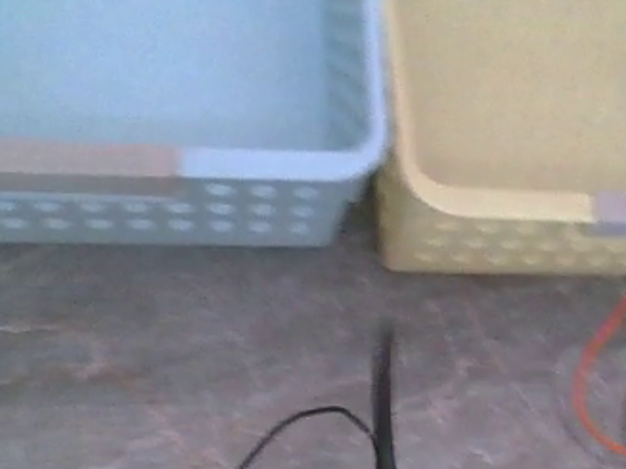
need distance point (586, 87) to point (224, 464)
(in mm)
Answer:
around 247 mm
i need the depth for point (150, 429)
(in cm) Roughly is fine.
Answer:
around 28 cm
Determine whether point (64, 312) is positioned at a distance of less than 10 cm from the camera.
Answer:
no
